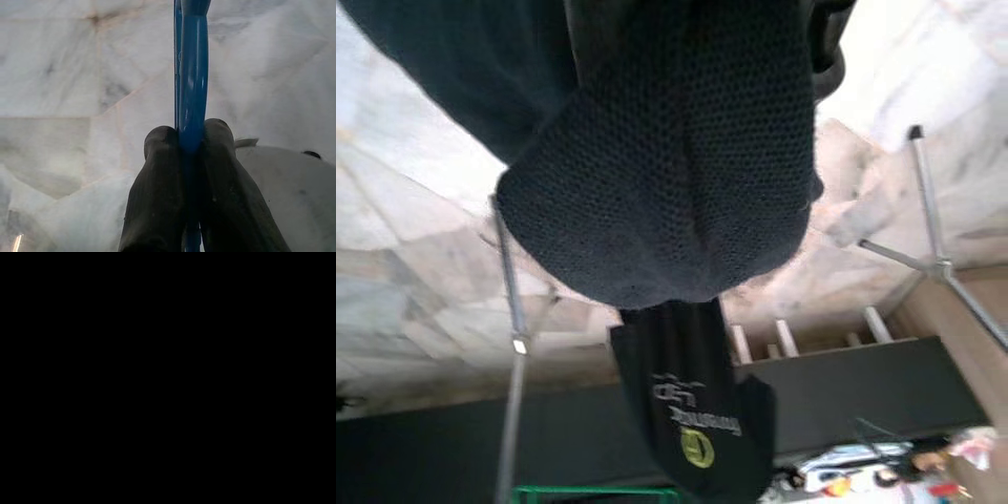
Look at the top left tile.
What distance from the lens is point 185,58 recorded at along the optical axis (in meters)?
0.068

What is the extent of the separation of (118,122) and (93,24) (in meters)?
0.318

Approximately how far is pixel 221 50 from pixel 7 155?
0.748m

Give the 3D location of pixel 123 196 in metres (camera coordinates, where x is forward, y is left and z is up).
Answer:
(0.645, 0.146, -0.206)

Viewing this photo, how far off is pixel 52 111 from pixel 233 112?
0.559 meters

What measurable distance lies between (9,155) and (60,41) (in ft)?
1.290

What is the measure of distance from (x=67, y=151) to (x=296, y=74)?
2.448ft

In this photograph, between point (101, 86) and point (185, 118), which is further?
point (101, 86)

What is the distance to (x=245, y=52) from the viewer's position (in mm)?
647

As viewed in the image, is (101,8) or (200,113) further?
(101,8)

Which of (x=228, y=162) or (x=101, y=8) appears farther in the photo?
(x=101, y=8)

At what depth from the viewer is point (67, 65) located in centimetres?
65.7

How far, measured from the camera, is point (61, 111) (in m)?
0.654

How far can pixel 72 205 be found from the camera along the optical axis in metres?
0.651

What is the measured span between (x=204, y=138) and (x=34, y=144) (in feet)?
2.402

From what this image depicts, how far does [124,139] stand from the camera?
25.40 inches

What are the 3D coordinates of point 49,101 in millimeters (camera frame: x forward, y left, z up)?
(657, 379, 85)

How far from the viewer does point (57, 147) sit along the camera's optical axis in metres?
0.654

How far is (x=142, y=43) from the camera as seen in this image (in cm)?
64.8

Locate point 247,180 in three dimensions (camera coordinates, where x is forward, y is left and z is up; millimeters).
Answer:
(63, -23, -16)

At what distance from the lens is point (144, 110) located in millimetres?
643
